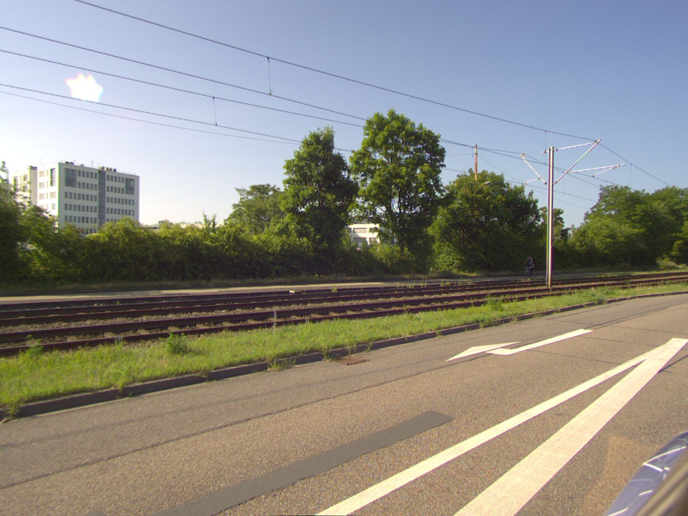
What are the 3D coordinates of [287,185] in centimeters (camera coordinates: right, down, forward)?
(-350, -429, 2586)

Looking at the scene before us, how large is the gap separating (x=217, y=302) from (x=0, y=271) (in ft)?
32.5

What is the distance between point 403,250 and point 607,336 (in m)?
24.2

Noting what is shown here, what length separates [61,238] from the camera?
1789 cm

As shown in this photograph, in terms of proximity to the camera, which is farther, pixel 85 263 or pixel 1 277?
pixel 85 263

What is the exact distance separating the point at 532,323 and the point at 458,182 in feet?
98.1

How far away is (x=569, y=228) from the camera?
163 feet

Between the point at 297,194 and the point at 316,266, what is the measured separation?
449 centimetres

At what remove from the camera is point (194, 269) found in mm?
21423

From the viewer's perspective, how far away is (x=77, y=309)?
11361mm

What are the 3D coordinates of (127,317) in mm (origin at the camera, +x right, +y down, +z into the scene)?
(-5623, 1487, 10724)

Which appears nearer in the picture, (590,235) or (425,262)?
(425,262)

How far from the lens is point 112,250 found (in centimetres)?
1876

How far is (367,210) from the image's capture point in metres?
33.2

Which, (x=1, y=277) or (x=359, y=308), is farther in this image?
(x=1, y=277)

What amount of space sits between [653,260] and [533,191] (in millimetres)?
40591

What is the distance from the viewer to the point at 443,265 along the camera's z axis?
1440 inches

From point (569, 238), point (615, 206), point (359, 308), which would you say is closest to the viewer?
point (359, 308)

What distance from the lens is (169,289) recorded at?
63.9ft

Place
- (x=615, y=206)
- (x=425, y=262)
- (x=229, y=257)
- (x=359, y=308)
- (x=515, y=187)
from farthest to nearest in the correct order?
(x=615, y=206), (x=515, y=187), (x=425, y=262), (x=229, y=257), (x=359, y=308)

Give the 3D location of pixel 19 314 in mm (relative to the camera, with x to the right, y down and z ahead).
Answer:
(-8408, 1405, 10501)

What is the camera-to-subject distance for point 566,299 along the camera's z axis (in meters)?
14.3

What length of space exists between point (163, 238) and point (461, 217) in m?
25.7
